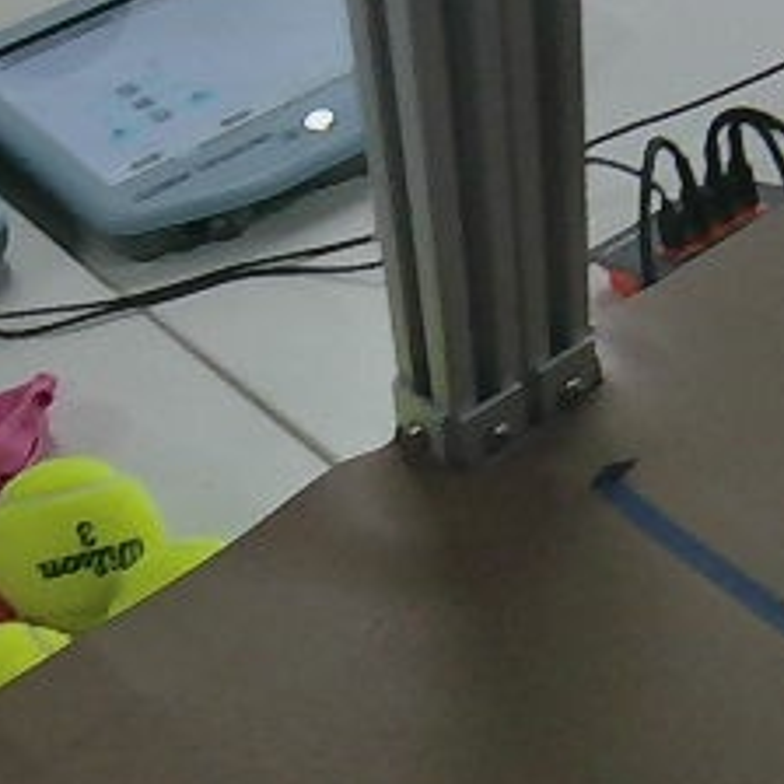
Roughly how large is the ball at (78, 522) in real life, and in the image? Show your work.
True size ≈ 6.6 cm
Endpoints: (8, 608), (121, 470)
Size in the image = √((121 − 8)² + (608 − 470)²) = 178 px
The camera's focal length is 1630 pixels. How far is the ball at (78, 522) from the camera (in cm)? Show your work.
Distance = focal length × true size ÷ size in the image = 1630 × 6.6 ÷ 178 = 60.4 cm
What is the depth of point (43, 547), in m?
0.593
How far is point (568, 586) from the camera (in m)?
0.491
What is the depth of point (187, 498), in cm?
67.7
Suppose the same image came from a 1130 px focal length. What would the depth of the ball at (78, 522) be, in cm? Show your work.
Distance = focal length × true size ÷ size in the image = 1130 × 6.6 ÷ 178 = 41.9 cm
